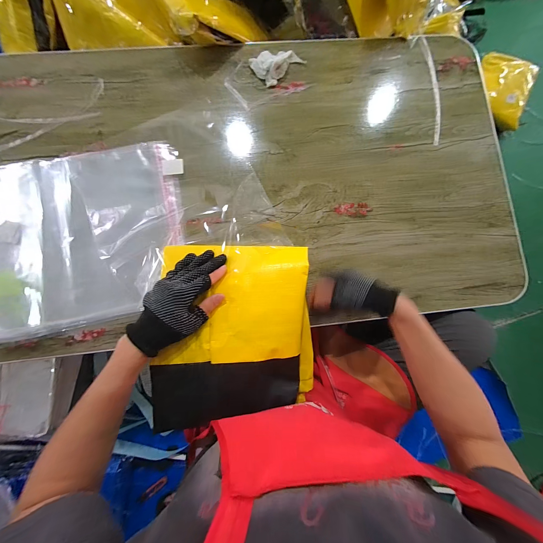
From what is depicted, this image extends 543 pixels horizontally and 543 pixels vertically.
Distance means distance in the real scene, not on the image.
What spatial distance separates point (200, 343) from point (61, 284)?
0.303 meters

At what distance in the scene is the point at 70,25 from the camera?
19.02 inches

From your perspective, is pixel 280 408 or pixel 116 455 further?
pixel 116 455

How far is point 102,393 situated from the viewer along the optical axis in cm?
28.3

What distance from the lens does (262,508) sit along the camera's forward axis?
17.9 cm

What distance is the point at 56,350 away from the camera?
1.317ft

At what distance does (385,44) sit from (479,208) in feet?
1.340

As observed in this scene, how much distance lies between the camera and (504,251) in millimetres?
463

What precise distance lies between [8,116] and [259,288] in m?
0.594

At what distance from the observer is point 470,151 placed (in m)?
0.483

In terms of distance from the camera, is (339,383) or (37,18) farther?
(37,18)

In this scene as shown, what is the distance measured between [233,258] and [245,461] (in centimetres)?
25.2

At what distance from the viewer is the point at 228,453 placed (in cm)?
21.8

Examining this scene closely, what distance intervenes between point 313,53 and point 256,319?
56.3cm

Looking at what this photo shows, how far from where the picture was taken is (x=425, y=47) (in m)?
0.502

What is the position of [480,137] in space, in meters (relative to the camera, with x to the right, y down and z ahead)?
(0.445, -0.286, 0.490)

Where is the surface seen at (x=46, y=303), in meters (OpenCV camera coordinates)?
(-0.400, 0.056, 0.409)

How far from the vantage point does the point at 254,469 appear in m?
0.203

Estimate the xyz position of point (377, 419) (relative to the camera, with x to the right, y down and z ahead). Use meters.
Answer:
(0.196, 0.275, 0.428)

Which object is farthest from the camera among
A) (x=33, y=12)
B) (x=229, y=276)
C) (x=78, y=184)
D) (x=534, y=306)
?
(x=534, y=306)

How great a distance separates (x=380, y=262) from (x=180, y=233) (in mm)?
385

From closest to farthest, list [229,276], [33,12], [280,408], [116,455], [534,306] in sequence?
[280,408]
[229,276]
[33,12]
[116,455]
[534,306]

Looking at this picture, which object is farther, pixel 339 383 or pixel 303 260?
pixel 339 383
